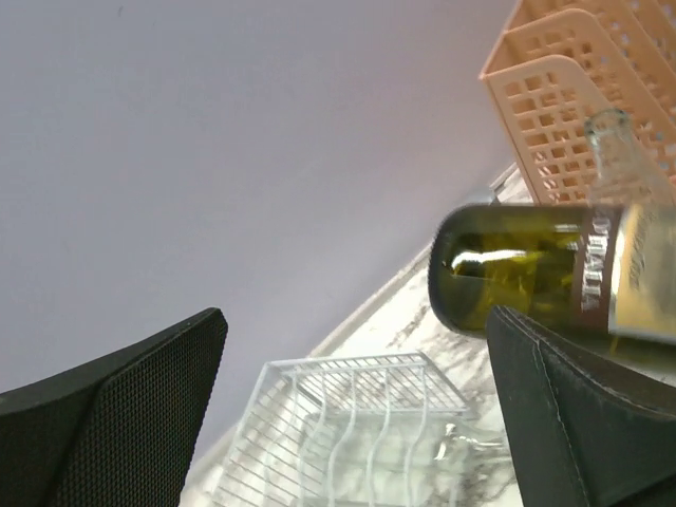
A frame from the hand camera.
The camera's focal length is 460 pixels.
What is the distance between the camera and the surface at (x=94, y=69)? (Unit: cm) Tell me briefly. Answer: Around 49.3 cm.
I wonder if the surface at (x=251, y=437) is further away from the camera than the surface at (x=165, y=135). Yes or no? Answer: Yes
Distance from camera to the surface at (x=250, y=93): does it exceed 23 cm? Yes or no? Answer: Yes
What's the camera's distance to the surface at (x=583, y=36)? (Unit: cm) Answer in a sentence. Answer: It's 42.7 cm away.
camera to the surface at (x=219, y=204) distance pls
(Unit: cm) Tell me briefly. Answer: 59.6 cm, roughly.
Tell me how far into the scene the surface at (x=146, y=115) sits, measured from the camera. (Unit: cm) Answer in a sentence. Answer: The surface at (x=146, y=115) sits about 52.7 cm away.
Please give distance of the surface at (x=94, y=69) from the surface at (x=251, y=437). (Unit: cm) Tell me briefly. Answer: About 51.7 cm, straight-line.
